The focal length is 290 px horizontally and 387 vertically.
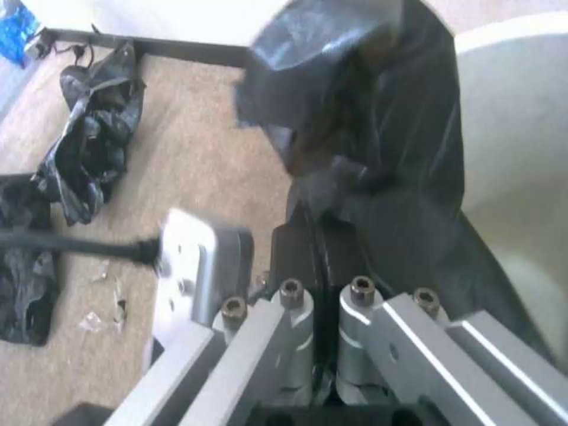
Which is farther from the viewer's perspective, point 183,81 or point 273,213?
point 183,81

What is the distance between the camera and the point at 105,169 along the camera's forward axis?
30.09 inches

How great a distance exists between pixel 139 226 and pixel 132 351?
0.747ft

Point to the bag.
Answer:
(354,148)

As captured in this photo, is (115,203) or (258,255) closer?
(258,255)

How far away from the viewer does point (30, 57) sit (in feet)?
4.68

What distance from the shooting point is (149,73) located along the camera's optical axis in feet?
3.01

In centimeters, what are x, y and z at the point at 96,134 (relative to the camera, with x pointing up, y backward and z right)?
(14.9, -72.0, -46.8)

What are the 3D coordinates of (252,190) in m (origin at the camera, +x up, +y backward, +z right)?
(0.035, -0.610, -0.065)

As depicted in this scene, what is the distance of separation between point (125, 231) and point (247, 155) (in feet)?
1.14

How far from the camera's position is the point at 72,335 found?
0.67 m

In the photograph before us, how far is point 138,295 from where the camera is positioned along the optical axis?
62.8 cm

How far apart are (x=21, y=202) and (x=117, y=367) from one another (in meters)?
0.49

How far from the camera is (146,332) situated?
0.59 m

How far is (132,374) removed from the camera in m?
0.57

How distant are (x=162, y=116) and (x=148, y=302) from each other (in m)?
0.41

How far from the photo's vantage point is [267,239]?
557mm
